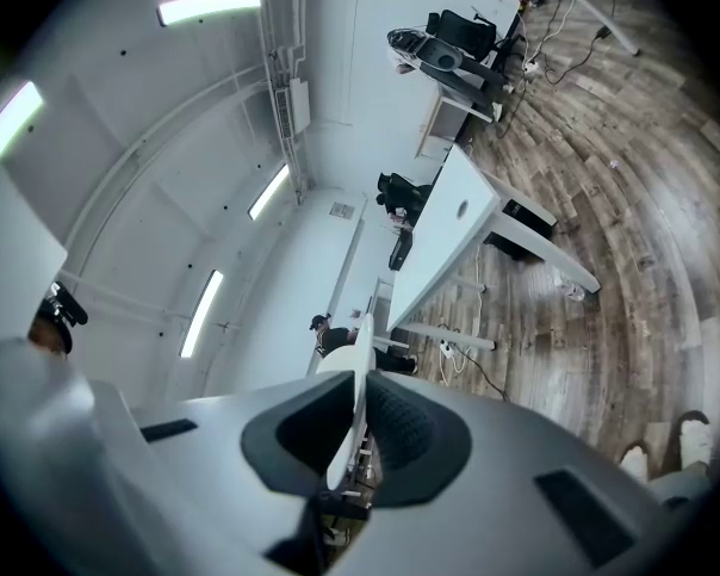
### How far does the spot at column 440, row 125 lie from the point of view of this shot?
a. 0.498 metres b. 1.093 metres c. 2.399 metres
c. 2.399 metres

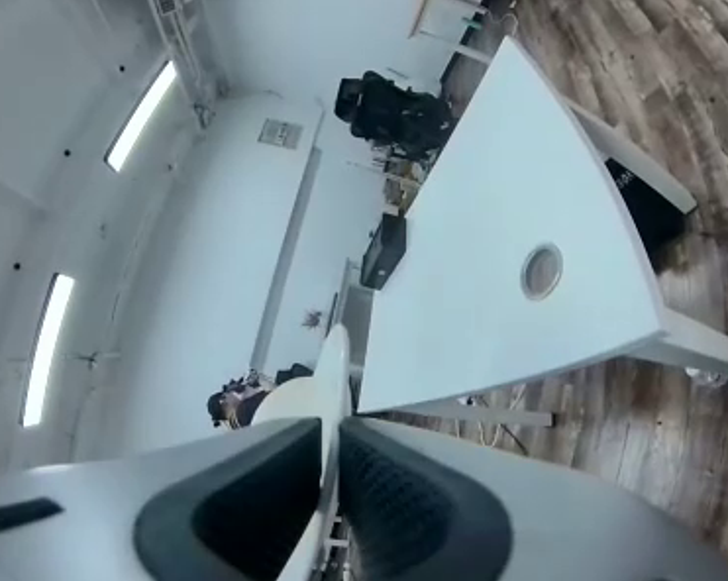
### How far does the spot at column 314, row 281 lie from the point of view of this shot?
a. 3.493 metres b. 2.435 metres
a. 3.493 metres

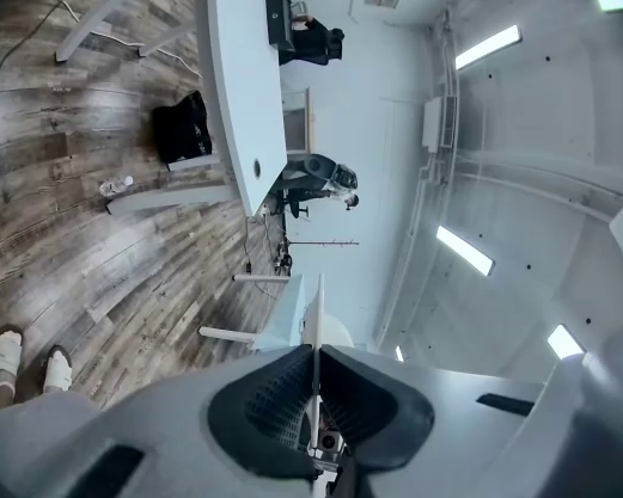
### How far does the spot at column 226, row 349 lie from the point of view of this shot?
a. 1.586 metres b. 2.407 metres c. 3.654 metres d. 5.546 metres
a. 1.586 metres

